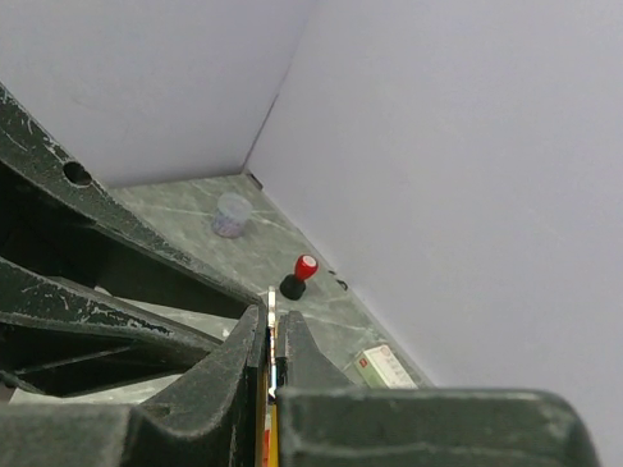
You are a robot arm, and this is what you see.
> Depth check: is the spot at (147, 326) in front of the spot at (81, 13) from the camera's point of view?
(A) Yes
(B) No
A
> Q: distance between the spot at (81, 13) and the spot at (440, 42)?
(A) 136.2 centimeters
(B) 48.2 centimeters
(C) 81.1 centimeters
B
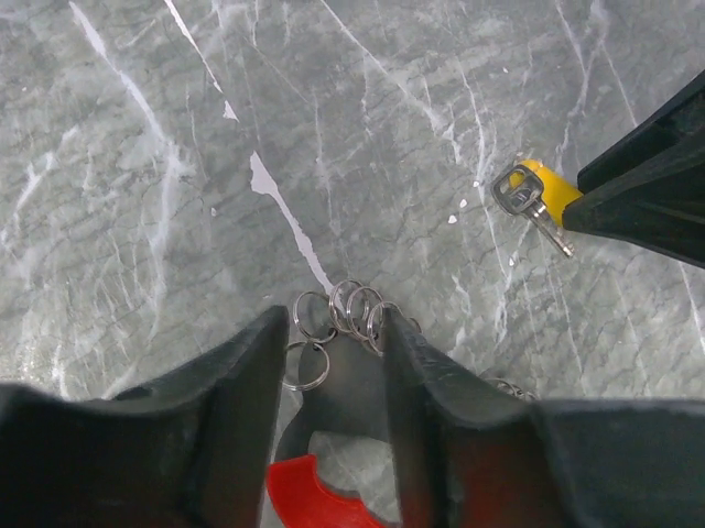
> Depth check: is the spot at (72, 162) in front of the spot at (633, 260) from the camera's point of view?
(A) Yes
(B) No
A
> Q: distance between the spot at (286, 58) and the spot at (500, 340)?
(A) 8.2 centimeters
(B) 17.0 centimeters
B
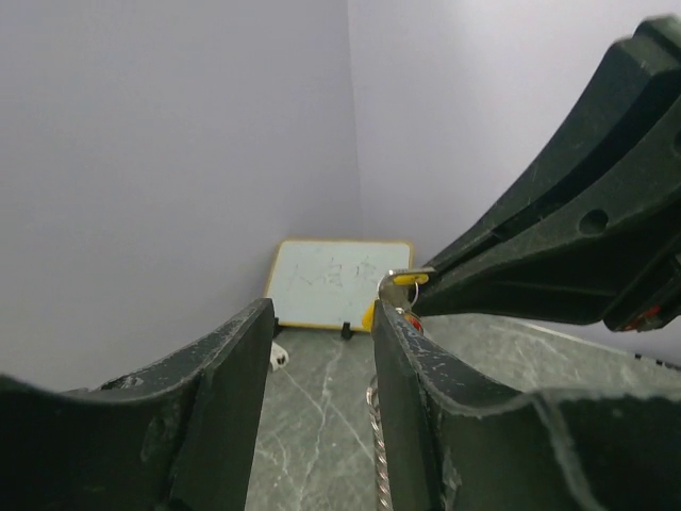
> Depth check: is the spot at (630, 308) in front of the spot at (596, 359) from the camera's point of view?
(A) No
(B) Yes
B
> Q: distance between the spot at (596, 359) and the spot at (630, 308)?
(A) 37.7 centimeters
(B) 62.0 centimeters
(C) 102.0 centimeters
B
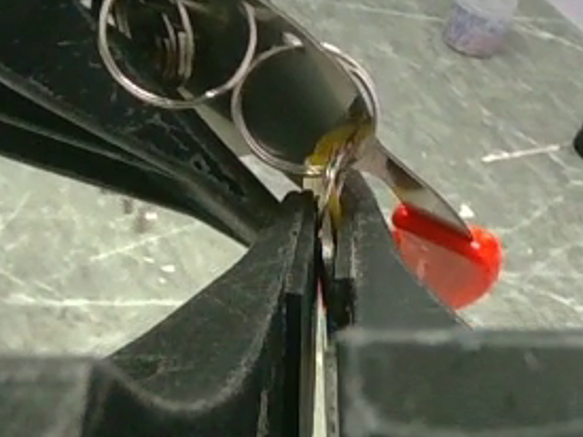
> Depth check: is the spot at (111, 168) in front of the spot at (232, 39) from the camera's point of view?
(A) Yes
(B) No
B
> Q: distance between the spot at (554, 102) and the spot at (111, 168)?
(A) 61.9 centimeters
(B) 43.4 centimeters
A
